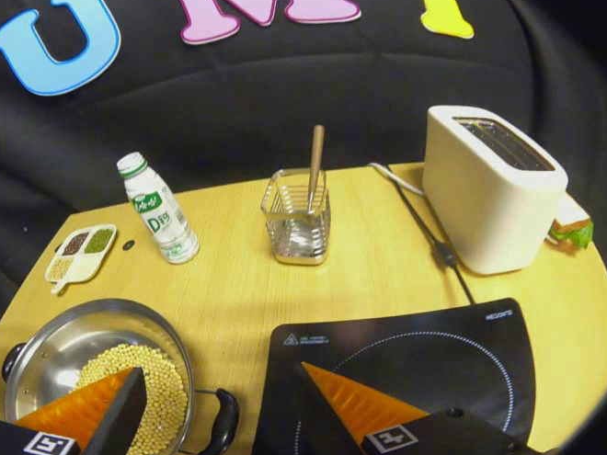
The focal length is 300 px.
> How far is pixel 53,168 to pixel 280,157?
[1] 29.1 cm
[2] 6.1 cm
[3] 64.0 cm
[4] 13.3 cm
3
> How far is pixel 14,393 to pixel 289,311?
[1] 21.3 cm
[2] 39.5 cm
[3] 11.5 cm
2
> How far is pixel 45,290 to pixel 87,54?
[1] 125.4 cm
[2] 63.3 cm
2
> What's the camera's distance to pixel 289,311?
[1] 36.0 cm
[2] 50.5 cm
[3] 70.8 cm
1
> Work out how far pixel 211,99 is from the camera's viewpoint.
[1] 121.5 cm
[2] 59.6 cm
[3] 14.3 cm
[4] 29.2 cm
2
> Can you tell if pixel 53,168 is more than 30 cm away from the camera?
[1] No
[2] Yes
2
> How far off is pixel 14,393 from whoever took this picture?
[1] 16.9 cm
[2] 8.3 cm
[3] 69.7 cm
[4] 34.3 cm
1
